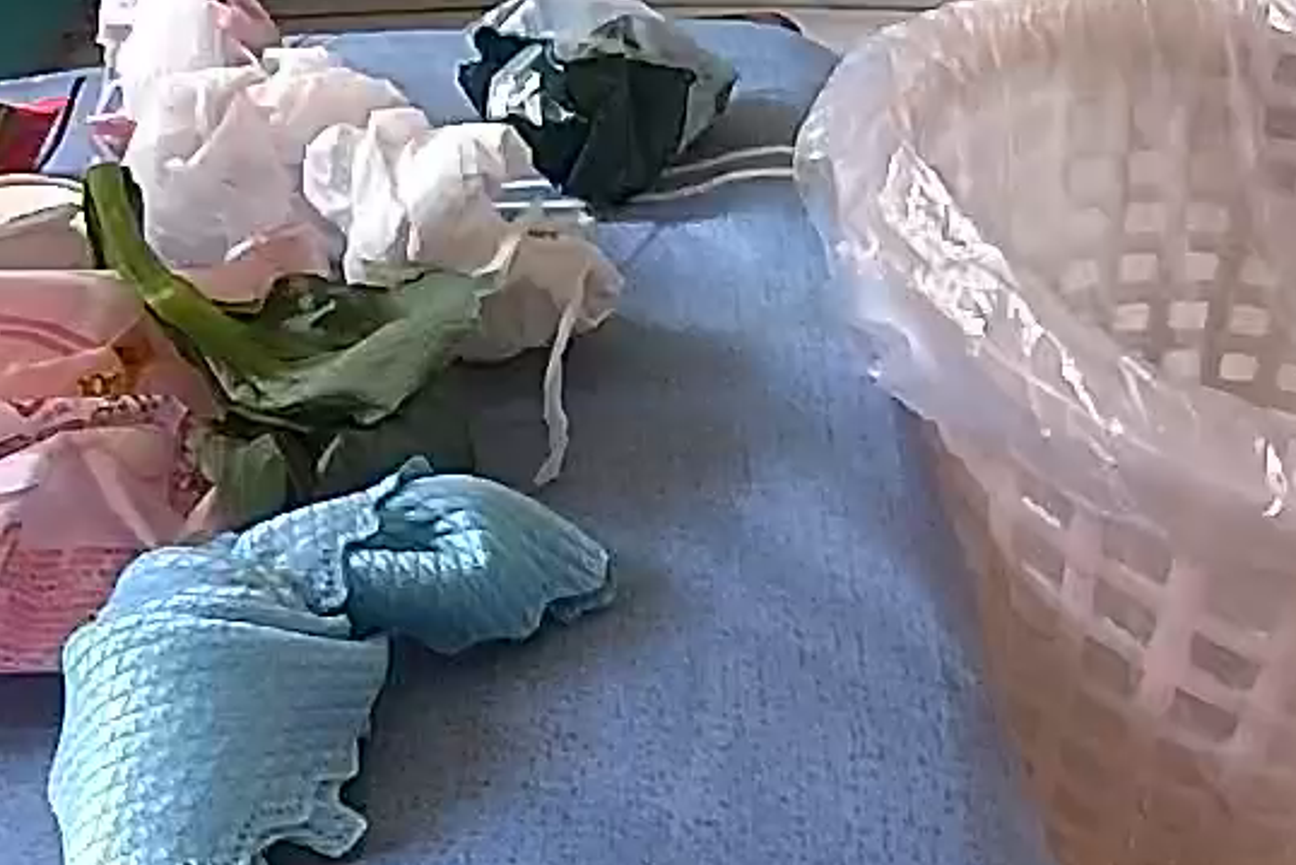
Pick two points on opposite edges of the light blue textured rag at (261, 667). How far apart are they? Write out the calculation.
Physical size: about 5.0 cm
Endpoints: (149, 555), (360, 766)
Apparent size = sqrt((360 - 149)^2 + (766 - 555)^2) = 298 px
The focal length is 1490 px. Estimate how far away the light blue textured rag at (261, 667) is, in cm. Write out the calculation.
Depth = focal length * physical size / apparent size = 1490 * 5.0 / 298 = 25.0 cm
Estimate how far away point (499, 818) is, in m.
0.242
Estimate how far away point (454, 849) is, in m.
0.235
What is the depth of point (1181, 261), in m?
0.456
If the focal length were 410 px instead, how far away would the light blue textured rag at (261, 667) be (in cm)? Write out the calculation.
Depth = focal length * physical size / apparent size = 410 * 5.0 / 298 = 6.9 cm
